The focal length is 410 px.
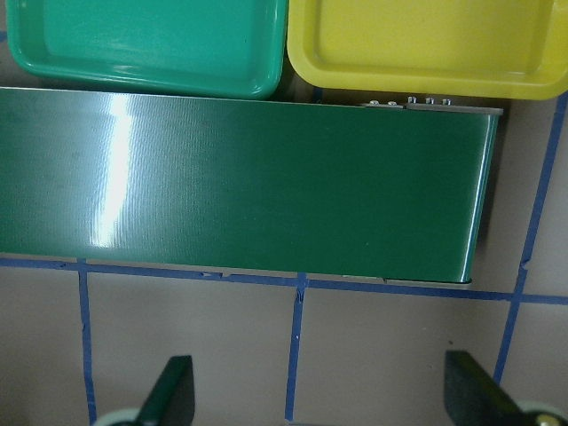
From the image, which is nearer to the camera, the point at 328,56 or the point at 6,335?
the point at 328,56

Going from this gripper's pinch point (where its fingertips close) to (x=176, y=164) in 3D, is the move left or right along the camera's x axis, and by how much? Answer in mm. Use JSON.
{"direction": "left", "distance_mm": 106}

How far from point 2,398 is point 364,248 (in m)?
0.49

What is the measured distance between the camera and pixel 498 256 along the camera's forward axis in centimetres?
44.4

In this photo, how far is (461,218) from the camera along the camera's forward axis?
360 mm

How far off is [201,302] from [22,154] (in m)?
0.23

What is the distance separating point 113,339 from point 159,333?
57 mm

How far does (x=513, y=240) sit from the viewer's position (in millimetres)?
439

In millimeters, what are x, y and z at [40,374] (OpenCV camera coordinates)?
(-301, 199, 503)

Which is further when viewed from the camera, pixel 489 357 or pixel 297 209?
pixel 489 357

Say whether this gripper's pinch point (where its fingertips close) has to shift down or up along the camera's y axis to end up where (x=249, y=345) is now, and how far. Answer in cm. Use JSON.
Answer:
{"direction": "down", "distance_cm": 9.7}

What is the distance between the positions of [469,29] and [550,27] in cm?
7.2

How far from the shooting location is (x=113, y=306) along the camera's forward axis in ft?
1.56

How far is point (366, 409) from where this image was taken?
0.50 meters

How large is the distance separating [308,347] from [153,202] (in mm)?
248

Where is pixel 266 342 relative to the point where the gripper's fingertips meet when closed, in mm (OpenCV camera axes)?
(-34, 93, 320)

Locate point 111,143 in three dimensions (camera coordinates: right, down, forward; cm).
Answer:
(-15.0, -6.0, 35.4)

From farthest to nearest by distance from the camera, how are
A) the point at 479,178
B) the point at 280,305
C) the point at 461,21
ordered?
the point at 280,305, the point at 461,21, the point at 479,178

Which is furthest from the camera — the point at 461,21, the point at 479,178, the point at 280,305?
the point at 280,305

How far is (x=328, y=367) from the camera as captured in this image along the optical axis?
48.7 centimetres

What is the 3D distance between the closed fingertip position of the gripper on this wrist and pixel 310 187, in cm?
21.2

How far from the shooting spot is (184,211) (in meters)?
0.37

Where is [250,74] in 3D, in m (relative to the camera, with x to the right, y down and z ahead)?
(-0.034, -0.135, 0.401)

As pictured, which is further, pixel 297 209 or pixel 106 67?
pixel 106 67

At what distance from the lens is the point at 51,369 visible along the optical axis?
1.642 feet

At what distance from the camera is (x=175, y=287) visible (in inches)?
18.36

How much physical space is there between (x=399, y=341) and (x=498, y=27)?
340 millimetres
